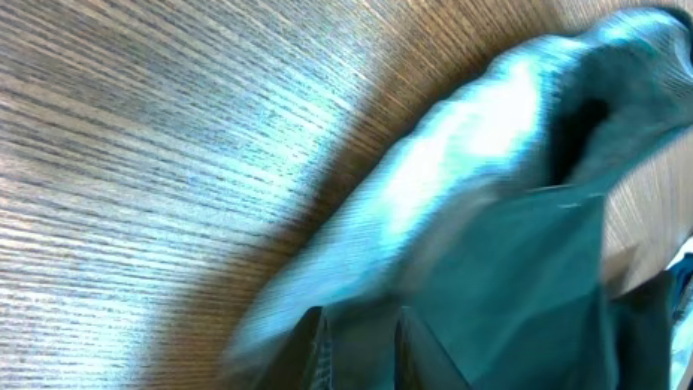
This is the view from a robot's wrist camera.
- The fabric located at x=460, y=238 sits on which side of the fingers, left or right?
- Right
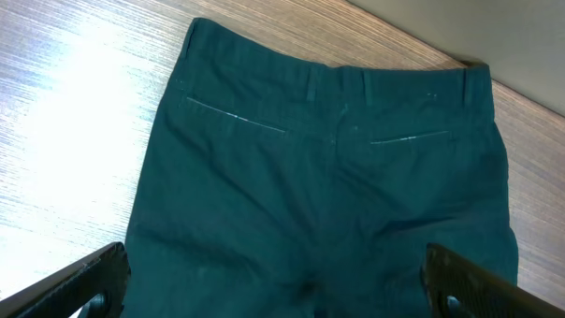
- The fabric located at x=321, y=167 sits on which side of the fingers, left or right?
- Right
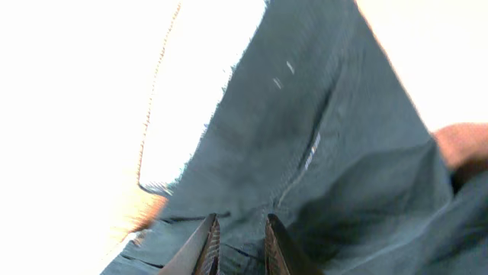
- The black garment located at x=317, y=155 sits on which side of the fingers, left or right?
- Right
